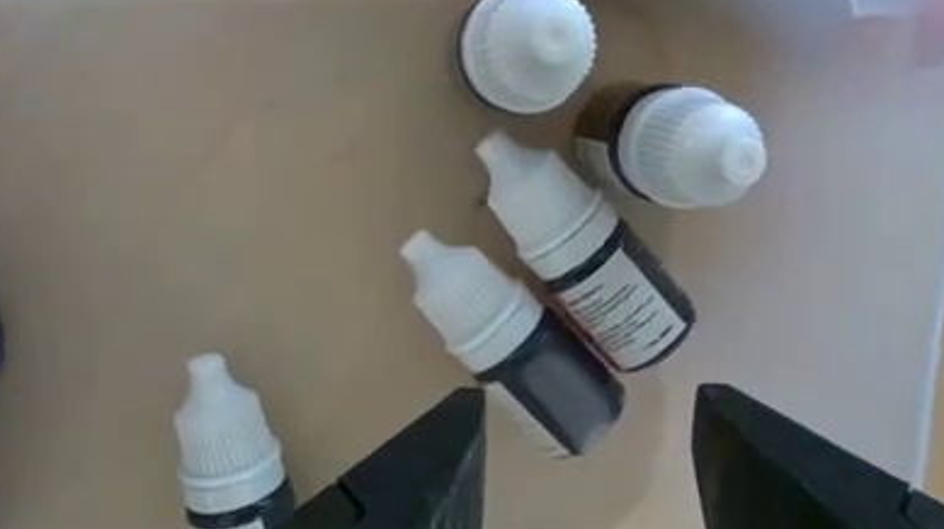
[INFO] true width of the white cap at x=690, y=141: 23 mm
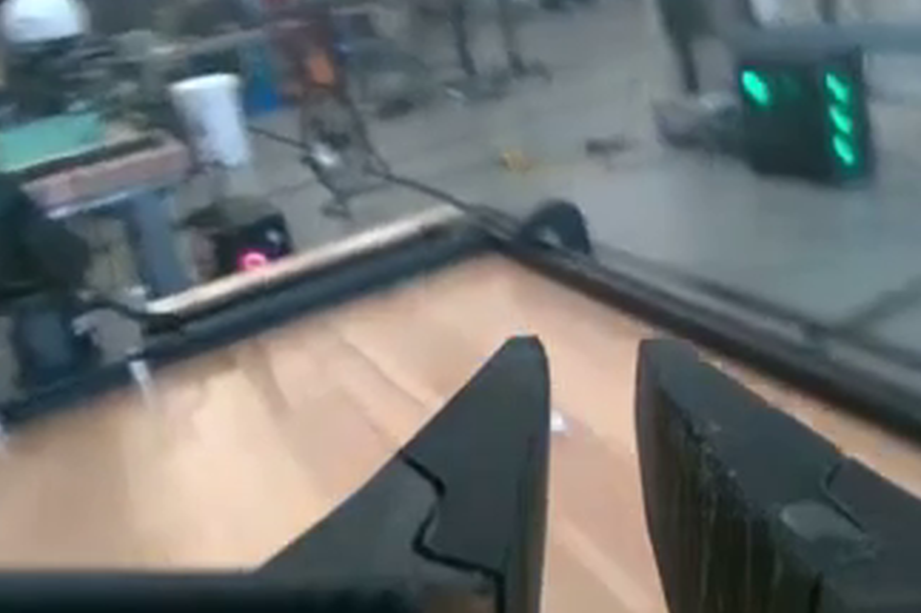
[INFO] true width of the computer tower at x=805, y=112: 461 mm
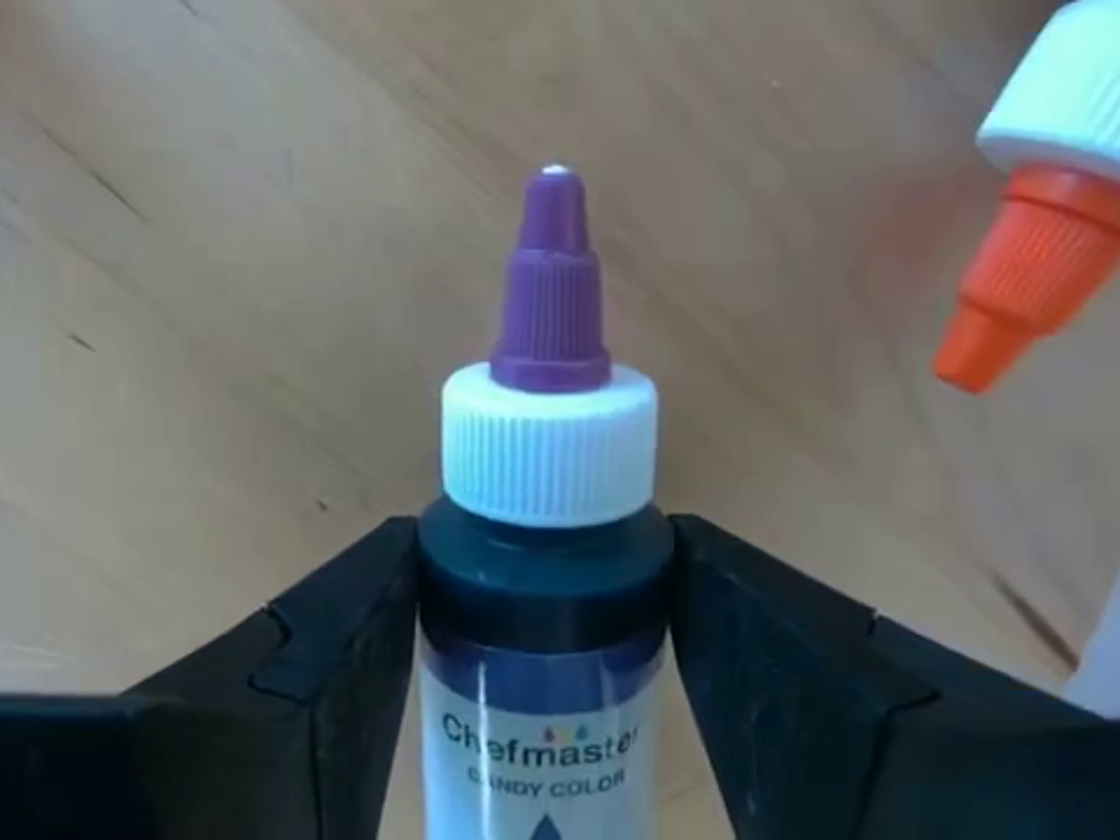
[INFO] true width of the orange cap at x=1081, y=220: 13 mm
